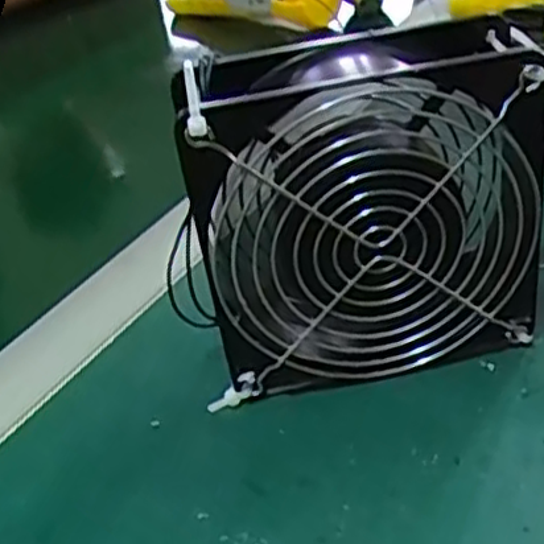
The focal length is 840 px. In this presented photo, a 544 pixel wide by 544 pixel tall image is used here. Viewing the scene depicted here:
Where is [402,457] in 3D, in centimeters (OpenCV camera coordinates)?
(4.6, 6.6, 29.1)

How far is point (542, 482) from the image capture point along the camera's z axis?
271mm

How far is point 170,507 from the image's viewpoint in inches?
11.36

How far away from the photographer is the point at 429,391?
31.4 centimetres

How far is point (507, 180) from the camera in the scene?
28.1 cm

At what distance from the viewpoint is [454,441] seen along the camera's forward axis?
0.293 metres

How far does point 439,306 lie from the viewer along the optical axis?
305 mm

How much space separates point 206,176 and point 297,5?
1.331 ft

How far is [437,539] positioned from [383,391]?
69mm

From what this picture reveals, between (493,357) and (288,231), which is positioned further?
(493,357)

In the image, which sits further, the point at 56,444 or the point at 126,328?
the point at 126,328

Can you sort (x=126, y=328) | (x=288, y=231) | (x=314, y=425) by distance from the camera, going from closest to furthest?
(x=288, y=231), (x=314, y=425), (x=126, y=328)

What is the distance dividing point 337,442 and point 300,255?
2.77 inches

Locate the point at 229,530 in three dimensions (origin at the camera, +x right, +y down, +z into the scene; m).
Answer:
(-0.014, 0.086, 0.277)

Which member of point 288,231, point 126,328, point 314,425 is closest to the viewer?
point 288,231

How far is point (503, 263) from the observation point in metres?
0.300

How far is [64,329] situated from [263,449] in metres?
0.126

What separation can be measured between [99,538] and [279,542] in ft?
0.201

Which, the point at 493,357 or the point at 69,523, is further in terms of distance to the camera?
the point at 493,357

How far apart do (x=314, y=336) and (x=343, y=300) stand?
0.019 m

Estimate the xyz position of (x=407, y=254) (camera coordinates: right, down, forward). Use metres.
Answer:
(0.047, -0.006, 0.290)

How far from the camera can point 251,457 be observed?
0.991ft

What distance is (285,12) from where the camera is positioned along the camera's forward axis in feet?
2.085
